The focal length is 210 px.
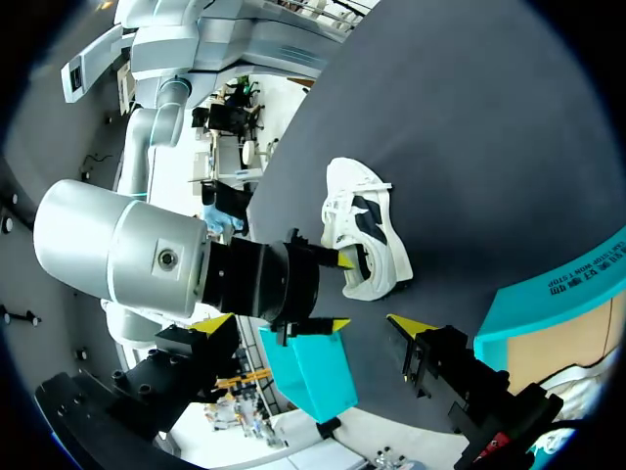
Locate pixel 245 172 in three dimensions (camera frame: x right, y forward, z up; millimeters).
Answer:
(-1031, 3032, 1057)

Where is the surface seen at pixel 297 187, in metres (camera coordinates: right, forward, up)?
(-0.043, 0.649, 0.168)

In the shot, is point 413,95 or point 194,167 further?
point 194,167

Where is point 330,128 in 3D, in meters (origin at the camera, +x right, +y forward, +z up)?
(0.048, 0.478, 0.286)

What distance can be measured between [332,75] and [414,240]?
0.477 metres

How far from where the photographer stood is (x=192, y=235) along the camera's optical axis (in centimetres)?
14.5

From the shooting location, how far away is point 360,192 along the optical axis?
0.355 meters

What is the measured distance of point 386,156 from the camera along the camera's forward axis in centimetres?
35.0

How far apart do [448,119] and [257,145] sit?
3636 mm

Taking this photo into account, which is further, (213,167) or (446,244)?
(213,167)

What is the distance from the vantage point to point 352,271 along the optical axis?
0.354m

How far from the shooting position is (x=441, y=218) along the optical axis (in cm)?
27.6

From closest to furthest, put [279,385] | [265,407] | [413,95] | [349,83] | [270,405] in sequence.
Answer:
[413,95], [349,83], [279,385], [265,407], [270,405]

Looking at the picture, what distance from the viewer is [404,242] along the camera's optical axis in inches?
13.49

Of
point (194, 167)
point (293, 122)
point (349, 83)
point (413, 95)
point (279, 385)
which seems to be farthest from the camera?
point (194, 167)

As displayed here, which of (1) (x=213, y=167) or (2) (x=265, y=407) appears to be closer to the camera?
(2) (x=265, y=407)

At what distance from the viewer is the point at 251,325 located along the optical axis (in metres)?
2.998

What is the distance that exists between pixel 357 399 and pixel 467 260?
0.510 meters

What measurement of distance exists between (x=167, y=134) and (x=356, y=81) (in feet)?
1.715

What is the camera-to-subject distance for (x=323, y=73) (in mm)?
462

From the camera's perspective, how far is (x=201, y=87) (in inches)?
21.50

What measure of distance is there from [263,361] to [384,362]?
3122 mm

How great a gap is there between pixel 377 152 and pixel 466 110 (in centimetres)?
20.0
